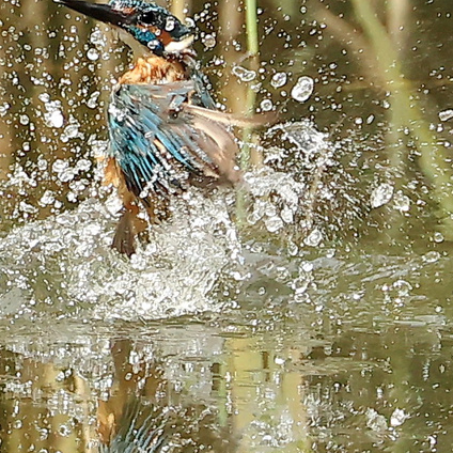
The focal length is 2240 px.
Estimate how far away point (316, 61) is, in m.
1.265
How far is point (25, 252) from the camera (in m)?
0.974
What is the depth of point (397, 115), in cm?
119.5
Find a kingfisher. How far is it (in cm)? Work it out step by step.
Pixel: (160, 119)
Edge pixels: (146, 1), (167, 216)
Size in pixels = √((167 - 146)² + (216 - 1)²) = 216 px
Real size ≈ 9.0 cm
Depth = focal length × real size / size in pixels = 2240 × 9.0 / 216 = 93.3 cm
